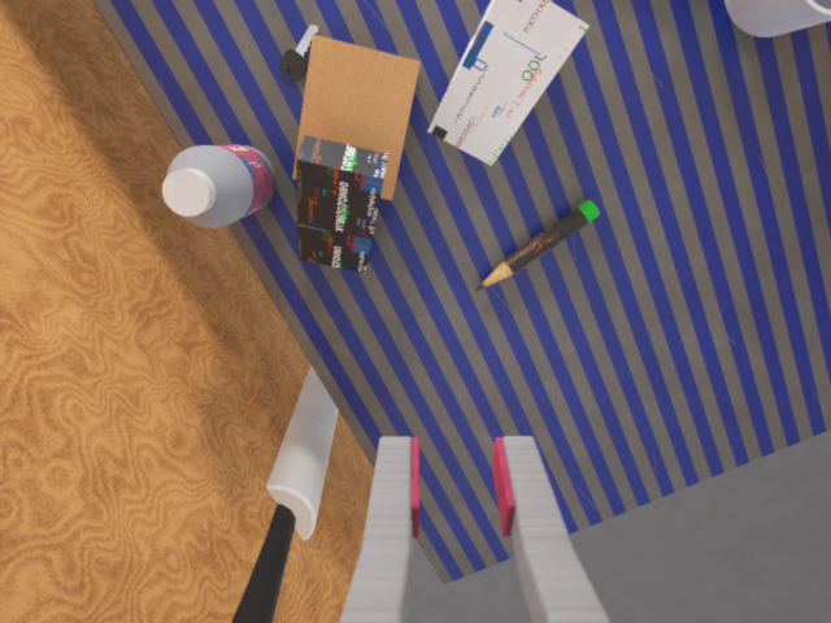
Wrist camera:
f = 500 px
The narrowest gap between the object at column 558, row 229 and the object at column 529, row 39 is 7.9 cm.
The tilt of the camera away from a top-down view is 19 degrees.
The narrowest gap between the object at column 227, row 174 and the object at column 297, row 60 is 6.7 cm.
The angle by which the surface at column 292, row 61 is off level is 0 degrees.
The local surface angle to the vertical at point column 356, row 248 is 49 degrees.
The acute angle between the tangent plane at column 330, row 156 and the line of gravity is 41 degrees.
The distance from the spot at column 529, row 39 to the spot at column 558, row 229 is 16.5 cm.
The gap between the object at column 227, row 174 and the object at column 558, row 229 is 21.0 cm.
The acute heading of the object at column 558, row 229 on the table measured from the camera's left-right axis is 36 degrees.
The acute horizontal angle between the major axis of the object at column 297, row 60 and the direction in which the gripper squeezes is 54 degrees.
